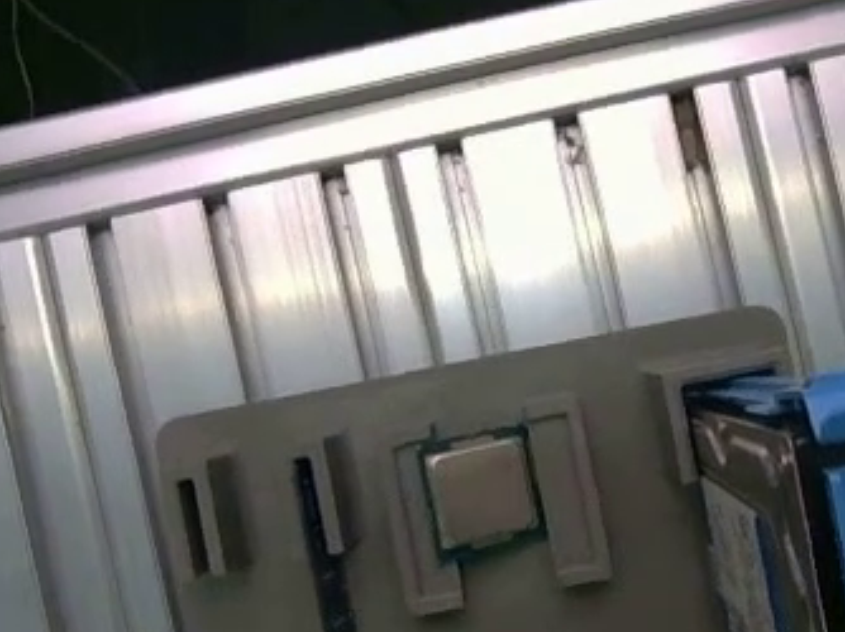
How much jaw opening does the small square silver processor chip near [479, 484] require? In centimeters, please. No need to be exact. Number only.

3

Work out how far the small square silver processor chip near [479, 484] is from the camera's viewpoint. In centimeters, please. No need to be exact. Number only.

32

